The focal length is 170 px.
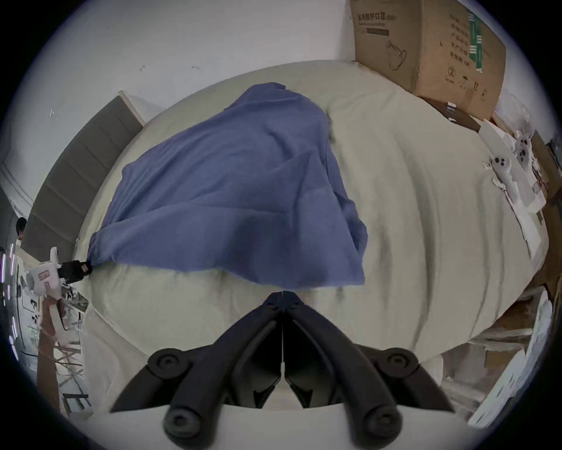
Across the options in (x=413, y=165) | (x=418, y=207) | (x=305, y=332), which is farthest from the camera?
(x=413, y=165)

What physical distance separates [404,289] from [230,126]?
1.366 ft

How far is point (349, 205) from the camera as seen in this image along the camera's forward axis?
6.99 inches

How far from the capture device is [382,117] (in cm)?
25.1

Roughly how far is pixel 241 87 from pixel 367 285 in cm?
74.2

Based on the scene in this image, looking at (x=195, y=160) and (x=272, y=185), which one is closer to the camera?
(x=272, y=185)

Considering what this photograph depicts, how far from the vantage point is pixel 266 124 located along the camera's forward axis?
0.28 metres

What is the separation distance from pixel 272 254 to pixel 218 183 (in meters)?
0.15

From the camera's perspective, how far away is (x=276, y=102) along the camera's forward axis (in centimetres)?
29.1

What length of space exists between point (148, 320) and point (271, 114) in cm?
42.2

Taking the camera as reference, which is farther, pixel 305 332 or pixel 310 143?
pixel 310 143

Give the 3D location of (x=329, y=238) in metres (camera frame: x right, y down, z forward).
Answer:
(0.048, 0.012, 0.160)

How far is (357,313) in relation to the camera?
0.431ft

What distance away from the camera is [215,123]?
1.074 feet

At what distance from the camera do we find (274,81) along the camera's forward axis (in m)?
0.46

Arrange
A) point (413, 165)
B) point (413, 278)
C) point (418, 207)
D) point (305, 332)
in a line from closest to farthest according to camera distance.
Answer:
1. point (305, 332)
2. point (413, 278)
3. point (418, 207)
4. point (413, 165)

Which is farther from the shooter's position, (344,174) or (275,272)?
(344,174)

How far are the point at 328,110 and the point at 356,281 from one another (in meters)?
0.33

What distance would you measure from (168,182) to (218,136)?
0.15 meters

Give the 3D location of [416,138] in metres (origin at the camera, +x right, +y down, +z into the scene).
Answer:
(0.250, -0.161, 0.211)

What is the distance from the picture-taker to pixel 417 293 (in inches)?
4.81

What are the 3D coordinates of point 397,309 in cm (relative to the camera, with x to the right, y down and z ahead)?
(11.3, 8.1, 12.2)

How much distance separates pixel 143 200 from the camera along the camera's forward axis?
0.29 meters
